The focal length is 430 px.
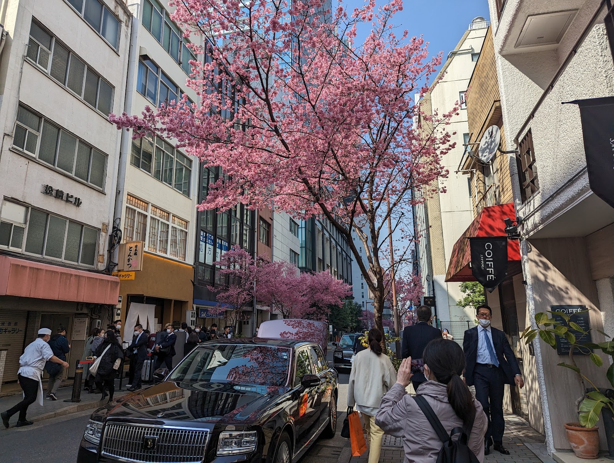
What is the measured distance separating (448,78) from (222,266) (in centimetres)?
2015

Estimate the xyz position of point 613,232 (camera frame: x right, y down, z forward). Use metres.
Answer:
(4.00, 0.02, 5.66)

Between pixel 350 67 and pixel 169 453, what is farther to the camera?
pixel 350 67

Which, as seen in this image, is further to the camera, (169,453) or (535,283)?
(535,283)

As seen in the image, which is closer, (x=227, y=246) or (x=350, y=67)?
(x=350, y=67)

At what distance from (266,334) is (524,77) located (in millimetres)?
11001

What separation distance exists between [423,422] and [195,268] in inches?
963

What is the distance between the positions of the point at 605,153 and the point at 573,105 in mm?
1822

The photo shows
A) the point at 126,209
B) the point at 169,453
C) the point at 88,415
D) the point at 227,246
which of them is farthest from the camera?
the point at 227,246

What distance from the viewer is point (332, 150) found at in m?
9.29

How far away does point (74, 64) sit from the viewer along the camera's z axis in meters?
16.0

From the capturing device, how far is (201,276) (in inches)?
1053

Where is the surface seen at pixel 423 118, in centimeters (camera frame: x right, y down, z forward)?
(355, -343, 1314)

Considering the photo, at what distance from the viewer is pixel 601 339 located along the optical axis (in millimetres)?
6047

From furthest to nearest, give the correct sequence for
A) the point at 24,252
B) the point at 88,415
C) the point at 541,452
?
the point at 24,252, the point at 88,415, the point at 541,452

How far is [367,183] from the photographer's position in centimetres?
1198

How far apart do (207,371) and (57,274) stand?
1085cm

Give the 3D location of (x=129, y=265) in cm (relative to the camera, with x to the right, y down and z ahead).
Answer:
(-709, 135, 1725)

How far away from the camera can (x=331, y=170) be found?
11703mm

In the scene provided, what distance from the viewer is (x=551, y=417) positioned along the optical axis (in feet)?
19.0

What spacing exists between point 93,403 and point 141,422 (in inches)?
317

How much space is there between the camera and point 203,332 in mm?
17172

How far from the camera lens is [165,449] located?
3758 mm
